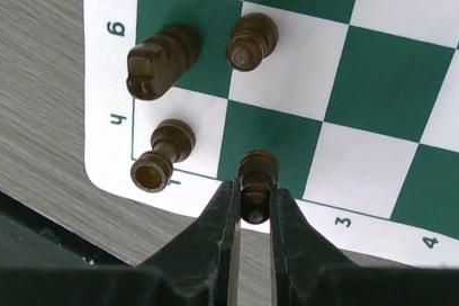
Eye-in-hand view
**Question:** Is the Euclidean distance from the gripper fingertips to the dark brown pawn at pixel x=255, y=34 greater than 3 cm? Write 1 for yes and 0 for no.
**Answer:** 1

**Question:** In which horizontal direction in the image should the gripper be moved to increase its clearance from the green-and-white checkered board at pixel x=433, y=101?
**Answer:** left

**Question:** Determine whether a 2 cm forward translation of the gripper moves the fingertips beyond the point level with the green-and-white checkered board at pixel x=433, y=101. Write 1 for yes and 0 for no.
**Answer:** 0

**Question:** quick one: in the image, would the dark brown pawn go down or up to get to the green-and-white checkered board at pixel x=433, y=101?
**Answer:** down

